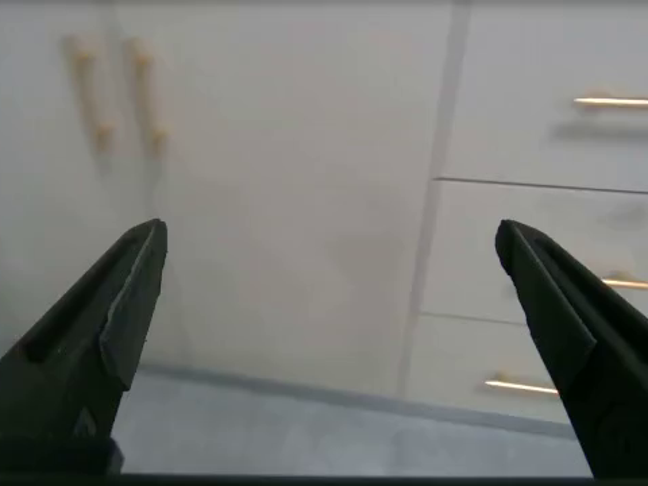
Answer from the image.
Operator: How far is it from the drawers at column 600, row 137 over to the cabinet doors at column 110, row 95? A rough figure will do. Reply in plain English.
Robot: It comes to 619 millimetres.
Operator: What distance separates the drawers at column 600, row 137 from the camera? A rough figure will do. Reply in plain English.
Robot: The drawers at column 600, row 137 sits about 544 millimetres away.
Operator: depth of the cabinet doors at column 110, row 95
A rough figure will do. Reply in plain English.
Robot: 570 millimetres, roughly.
Operator: Distance of the spot at column 412, row 413 from the lens? A rough figure will do. Reply in plain English.
Robot: Close to 878 millimetres.
Operator: I'm wondering how far the spot at column 554, row 51 is from the spot at column 473, row 80. A rough figure will do. Reply in plain English.
Robot: Just about 85 millimetres.
Operator: How far does the spot at column 461, row 308 sit from the spot at column 186, row 149? A rough figure will do. Reply in plain English.
Robot: About 491 millimetres, straight-line.
Operator: How far apart, point to point, are the spot at column 58, row 164 and the spot at column 485, row 373? A rough figure will do. Reply in plain English.
Robot: Best guess: 797 millimetres.
